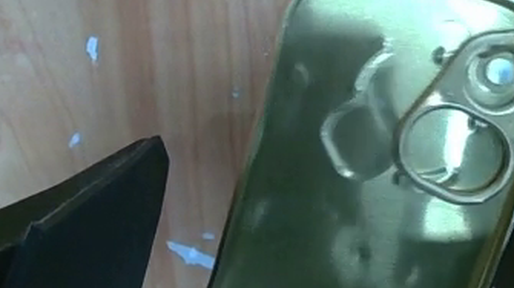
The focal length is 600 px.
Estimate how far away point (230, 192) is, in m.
0.167
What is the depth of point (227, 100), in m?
0.163
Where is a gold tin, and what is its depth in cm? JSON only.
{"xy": [416, 91], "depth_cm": 11.0}
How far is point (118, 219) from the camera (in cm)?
11.9
